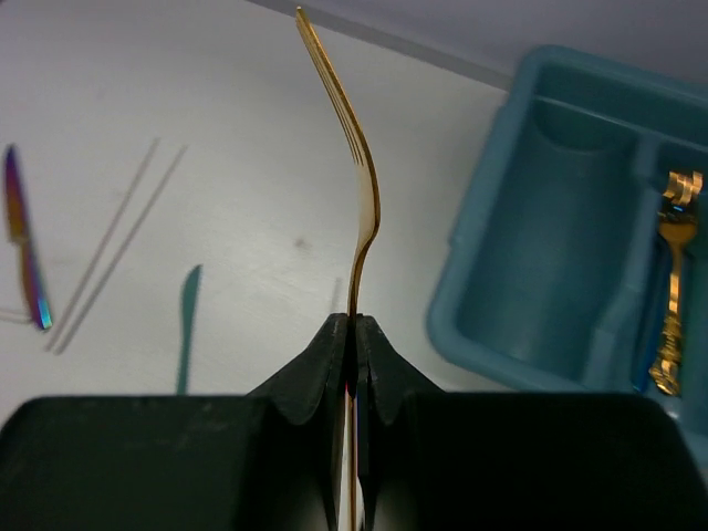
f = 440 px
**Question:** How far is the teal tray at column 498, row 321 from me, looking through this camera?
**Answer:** 374 millimetres.

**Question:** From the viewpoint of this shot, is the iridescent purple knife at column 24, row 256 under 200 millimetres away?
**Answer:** No.

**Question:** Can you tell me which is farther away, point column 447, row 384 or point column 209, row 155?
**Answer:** Point column 209, row 155.

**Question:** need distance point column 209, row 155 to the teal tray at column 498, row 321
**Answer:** 325 millimetres.

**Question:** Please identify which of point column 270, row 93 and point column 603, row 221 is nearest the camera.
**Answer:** Point column 603, row 221.

